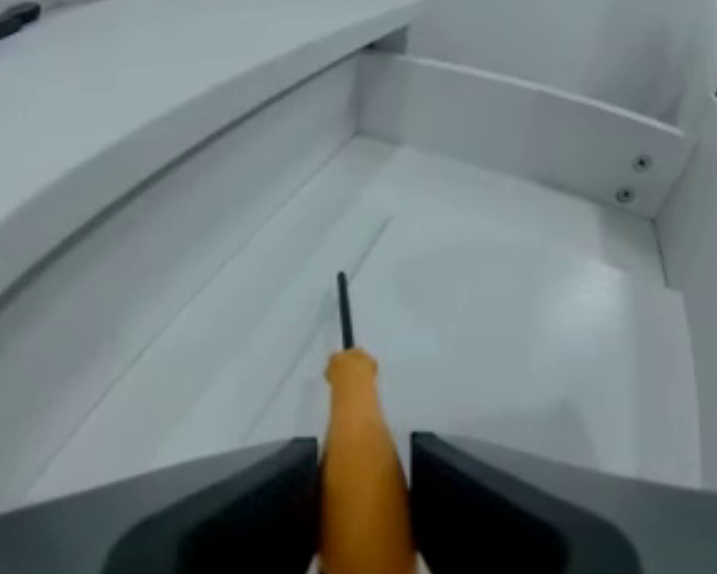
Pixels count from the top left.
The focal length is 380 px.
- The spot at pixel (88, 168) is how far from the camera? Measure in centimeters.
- About 7.7 cm.
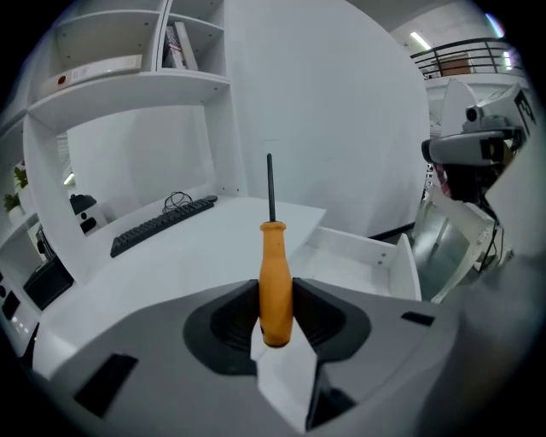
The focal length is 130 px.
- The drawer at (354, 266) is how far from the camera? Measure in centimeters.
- About 31.7 cm.
